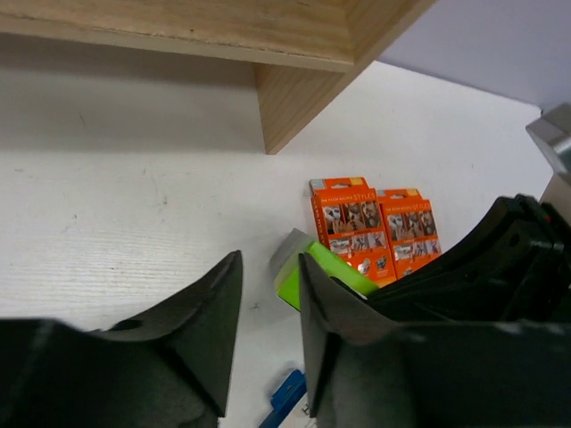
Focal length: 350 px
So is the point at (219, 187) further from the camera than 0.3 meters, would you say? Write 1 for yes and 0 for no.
1
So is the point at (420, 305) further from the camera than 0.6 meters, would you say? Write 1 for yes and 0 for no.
0
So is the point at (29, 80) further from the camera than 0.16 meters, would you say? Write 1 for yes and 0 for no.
1
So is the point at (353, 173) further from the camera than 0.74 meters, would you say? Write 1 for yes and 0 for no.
0
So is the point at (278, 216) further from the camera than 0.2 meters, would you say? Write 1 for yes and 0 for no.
1
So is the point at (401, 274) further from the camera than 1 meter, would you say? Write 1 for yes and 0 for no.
0
